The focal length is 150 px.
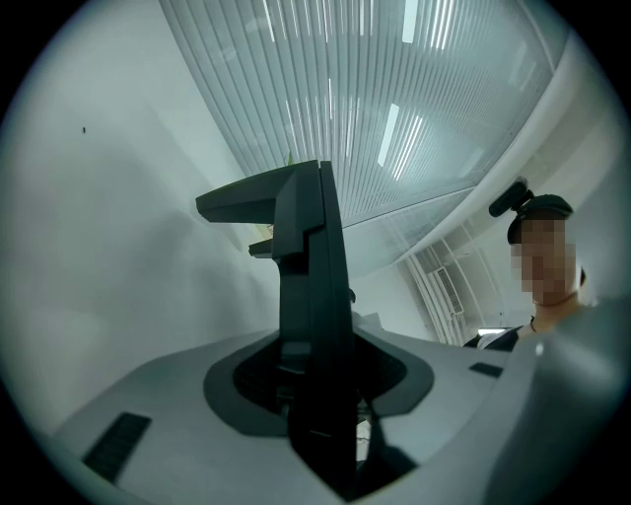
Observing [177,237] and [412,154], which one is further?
[412,154]

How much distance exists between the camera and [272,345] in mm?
83

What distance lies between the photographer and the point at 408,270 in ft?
9.19

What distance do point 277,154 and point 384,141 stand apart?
336 millimetres

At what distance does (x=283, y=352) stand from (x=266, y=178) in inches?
5.23

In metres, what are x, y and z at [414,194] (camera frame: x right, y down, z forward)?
(0.576, -0.336, 0.736)

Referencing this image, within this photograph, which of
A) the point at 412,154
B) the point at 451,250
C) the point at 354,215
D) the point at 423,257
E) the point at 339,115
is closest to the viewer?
the point at 339,115

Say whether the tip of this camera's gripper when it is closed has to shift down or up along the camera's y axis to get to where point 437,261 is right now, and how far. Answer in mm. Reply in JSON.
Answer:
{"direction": "down", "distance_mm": 125}

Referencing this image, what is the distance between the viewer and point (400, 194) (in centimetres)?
69.2

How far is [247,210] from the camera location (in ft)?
0.39

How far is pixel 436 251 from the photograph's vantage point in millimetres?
2487

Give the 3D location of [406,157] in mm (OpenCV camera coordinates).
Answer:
(354, -369, 464)

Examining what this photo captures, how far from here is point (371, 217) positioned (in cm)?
75.1

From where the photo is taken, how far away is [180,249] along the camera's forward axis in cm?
10.0

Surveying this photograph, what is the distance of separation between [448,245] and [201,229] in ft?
10.86

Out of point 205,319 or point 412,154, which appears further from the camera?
point 412,154

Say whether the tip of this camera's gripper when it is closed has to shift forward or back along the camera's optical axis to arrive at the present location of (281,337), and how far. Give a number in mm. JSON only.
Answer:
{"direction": "back", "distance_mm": 20}

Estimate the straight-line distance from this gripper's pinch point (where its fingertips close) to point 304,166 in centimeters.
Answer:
12.5

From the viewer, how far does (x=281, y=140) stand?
30.7 cm

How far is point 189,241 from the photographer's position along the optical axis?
112 millimetres

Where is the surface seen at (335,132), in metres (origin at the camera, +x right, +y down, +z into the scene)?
(0.055, -0.317, 0.328)

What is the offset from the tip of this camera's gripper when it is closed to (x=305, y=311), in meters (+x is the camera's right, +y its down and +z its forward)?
(-0.014, -0.016, -0.018)

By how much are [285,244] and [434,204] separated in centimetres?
125.2

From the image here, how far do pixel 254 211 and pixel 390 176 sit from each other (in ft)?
2.08

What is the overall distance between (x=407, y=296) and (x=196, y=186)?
3343 millimetres

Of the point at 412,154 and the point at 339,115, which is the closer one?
the point at 339,115

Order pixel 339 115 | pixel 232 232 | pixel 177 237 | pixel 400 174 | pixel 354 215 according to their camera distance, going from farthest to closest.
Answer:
1. pixel 354 215
2. pixel 400 174
3. pixel 339 115
4. pixel 232 232
5. pixel 177 237
